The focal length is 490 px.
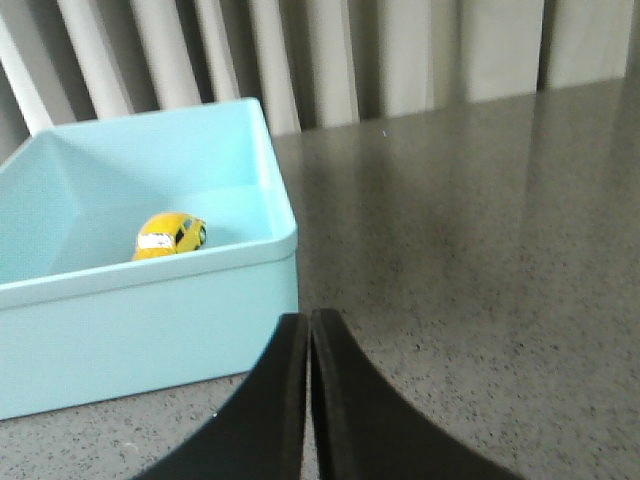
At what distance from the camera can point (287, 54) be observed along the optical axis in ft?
2.260

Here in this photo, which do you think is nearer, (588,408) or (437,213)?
(588,408)

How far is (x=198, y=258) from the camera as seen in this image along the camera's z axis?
272 millimetres

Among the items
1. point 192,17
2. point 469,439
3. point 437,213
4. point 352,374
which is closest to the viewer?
point 352,374

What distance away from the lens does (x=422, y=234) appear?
458 mm

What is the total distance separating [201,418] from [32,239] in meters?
0.259

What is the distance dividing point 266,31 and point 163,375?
1.628ft

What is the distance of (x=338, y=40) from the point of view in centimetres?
68.1

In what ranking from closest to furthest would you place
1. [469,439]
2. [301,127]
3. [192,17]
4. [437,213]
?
[469,439] < [437,213] < [192,17] < [301,127]

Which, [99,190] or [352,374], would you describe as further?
[99,190]

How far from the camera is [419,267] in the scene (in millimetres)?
413

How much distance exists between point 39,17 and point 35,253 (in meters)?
0.358

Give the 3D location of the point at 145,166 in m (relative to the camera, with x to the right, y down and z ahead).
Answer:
(-0.198, -0.058, 0.557)

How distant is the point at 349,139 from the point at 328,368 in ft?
2.059

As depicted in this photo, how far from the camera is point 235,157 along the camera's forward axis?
0.572 meters

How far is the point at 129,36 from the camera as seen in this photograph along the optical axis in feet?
2.187

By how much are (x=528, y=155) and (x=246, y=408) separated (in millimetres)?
584

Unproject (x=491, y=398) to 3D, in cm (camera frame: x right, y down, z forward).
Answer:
(10.1, 10.7, 29.2)

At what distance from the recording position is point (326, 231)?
483mm

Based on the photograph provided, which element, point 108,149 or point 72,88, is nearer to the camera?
point 108,149

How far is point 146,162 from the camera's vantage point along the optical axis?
21.88 inches

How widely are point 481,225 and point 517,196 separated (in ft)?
0.234

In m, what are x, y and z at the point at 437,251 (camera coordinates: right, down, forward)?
(0.103, 0.029, 0.431)
